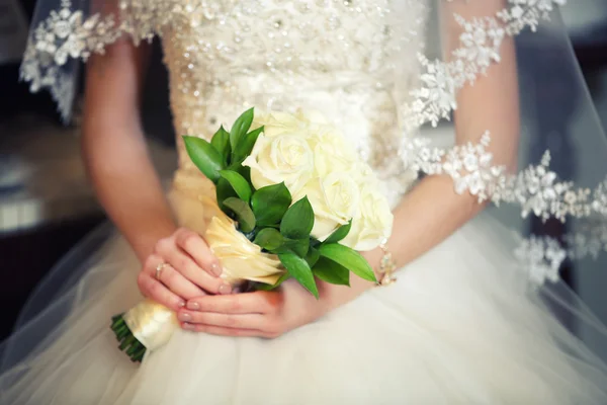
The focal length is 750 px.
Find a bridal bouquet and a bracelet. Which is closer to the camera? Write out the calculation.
Bridal bouquet: pixel (277, 213), depth ≈ 75.1 cm
Bracelet: pixel (386, 265), depth ≈ 88.3 cm
Compare the depths: 75.1 < 88.3
Closer: bridal bouquet
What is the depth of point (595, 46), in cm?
96.5
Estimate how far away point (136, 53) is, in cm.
108.2
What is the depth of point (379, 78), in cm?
95.1
